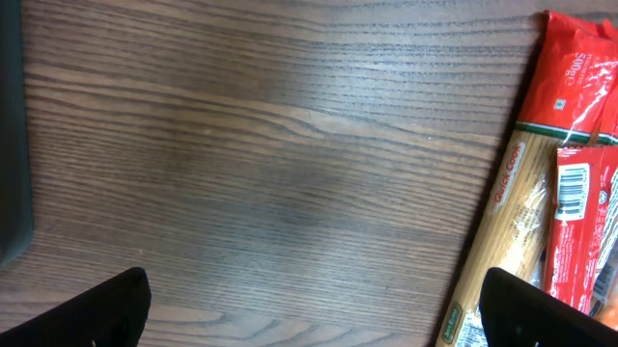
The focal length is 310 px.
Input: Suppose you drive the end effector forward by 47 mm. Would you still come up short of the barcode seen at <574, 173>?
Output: Yes
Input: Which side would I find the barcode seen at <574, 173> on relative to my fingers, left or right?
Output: Right
